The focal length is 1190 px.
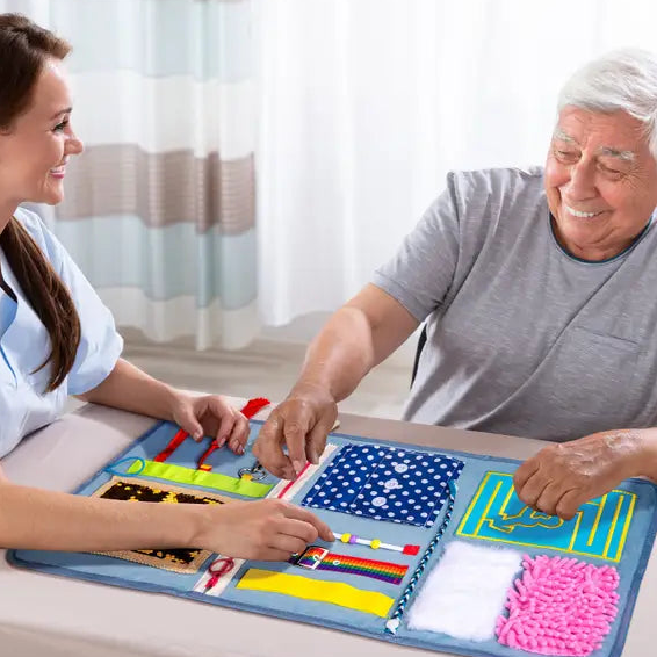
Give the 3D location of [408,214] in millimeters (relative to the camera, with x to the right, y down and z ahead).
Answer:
(225, -324, 3370)

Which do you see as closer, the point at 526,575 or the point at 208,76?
the point at 526,575

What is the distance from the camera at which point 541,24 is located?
3.10m

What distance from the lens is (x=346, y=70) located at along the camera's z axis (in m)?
3.30

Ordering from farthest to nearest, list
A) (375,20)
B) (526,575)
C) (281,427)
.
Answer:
(375,20) → (281,427) → (526,575)

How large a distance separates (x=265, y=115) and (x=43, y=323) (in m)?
1.86

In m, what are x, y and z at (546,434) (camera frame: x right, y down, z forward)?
(0.35, 0.17, 1.90)

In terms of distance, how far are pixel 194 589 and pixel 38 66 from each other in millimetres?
721

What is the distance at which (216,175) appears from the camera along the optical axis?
3463 mm

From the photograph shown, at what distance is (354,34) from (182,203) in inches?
28.1

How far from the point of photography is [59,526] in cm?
133

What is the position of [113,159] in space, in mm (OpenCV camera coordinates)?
(-639, -501, 3528)

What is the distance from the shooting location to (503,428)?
1.94 meters

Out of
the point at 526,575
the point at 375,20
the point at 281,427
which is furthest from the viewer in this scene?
the point at 375,20

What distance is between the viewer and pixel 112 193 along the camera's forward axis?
3544 mm

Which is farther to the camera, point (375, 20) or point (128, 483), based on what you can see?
point (375, 20)

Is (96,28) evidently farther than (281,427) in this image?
Yes

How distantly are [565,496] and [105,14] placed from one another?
7.97ft

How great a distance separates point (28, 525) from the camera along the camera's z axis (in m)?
1.33

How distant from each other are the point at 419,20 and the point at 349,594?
2.24 metres

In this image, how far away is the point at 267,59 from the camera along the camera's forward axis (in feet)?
11.0

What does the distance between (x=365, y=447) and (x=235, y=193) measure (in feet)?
6.25

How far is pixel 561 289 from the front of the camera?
1883 mm
